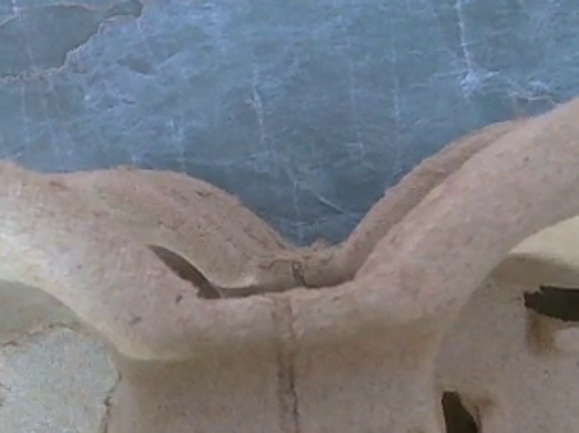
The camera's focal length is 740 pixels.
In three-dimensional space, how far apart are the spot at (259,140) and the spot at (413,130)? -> 38 mm
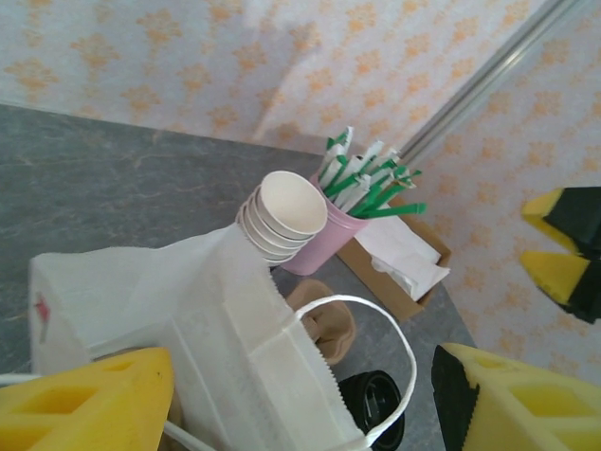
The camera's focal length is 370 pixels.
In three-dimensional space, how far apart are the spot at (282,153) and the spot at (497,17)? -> 469 mm
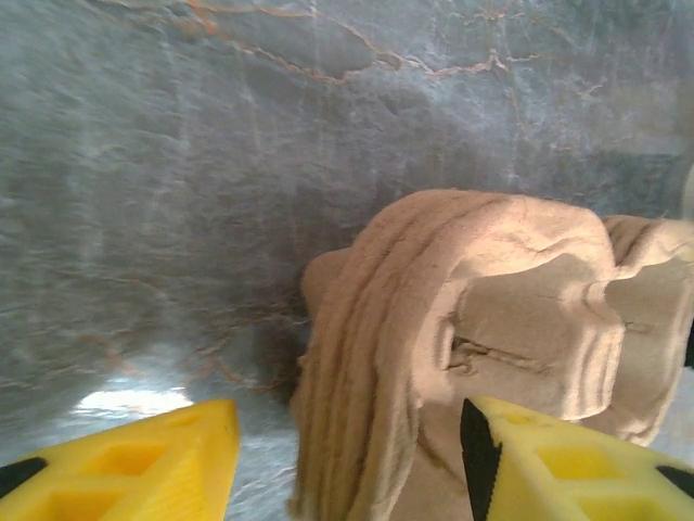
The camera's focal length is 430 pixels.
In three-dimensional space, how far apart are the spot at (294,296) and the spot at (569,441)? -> 87 mm
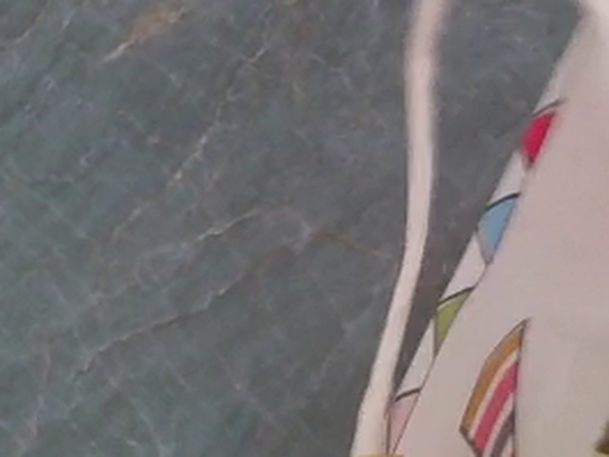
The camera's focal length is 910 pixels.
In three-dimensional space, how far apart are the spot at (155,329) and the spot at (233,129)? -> 80 mm
